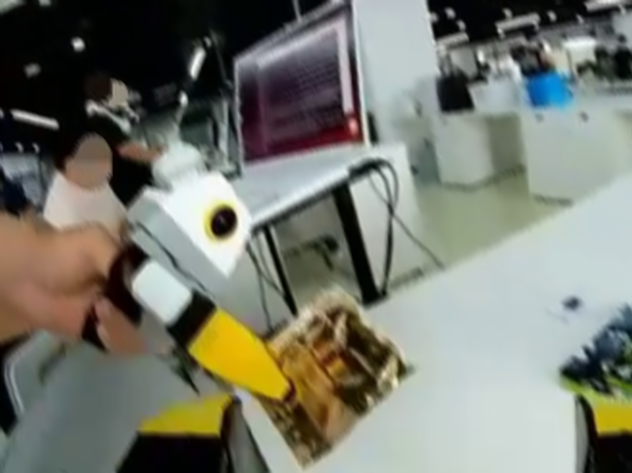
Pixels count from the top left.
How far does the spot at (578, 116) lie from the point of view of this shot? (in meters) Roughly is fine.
2.3 metres
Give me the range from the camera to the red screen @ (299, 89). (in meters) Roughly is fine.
0.6 metres
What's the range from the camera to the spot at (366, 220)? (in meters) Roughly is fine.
2.1 metres
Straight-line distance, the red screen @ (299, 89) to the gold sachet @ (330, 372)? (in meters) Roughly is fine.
0.6 metres
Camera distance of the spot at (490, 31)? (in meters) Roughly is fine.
4.9 metres
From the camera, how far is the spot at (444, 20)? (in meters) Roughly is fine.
4.8 metres
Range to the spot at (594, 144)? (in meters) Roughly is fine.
2.3 metres
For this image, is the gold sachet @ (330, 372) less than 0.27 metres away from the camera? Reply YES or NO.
YES
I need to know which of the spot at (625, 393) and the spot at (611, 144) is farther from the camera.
The spot at (611, 144)
